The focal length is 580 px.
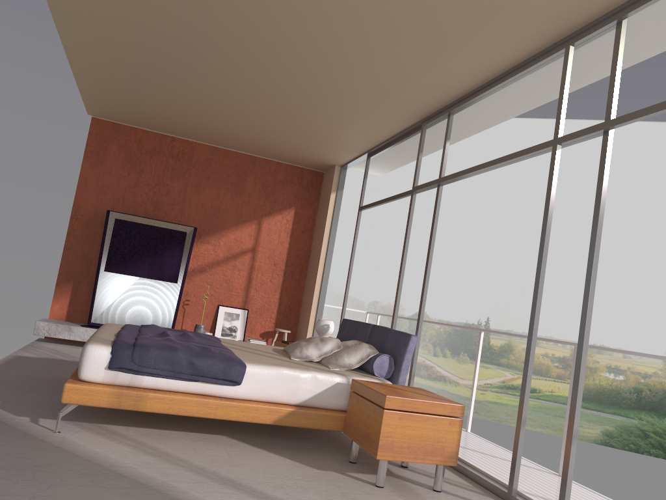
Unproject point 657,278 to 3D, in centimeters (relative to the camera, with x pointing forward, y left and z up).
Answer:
(2185, -1228, -110)

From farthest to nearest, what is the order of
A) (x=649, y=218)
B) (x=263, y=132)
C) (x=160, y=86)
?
1. (x=649, y=218)
2. (x=263, y=132)
3. (x=160, y=86)

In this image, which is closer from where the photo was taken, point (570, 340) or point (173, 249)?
point (173, 249)

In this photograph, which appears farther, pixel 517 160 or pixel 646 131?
pixel 646 131

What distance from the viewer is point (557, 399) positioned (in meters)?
22.4

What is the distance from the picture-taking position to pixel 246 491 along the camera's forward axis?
3.08 meters

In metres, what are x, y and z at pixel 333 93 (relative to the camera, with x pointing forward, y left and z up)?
(5.79, 0.00, 1.57)

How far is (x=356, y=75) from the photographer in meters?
5.27

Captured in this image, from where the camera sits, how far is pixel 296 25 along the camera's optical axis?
4.51 meters

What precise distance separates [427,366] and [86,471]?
73.6 feet

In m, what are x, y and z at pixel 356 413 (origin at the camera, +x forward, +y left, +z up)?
(3.96, -0.16, -1.12)

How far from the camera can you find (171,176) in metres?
8.45

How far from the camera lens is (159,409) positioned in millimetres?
3764

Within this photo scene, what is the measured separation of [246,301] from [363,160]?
2.73m

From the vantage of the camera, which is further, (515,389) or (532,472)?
(515,389)

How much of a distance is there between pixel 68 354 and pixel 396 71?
4930 mm

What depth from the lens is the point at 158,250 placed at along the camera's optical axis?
26.1ft

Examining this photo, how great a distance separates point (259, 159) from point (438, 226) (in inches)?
682

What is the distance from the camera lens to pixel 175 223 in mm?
8071

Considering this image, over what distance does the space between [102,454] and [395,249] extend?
22.8m

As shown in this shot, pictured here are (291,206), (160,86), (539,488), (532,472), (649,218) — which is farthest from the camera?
(649,218)

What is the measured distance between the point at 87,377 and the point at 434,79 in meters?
3.65

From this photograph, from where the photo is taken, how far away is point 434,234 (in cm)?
550
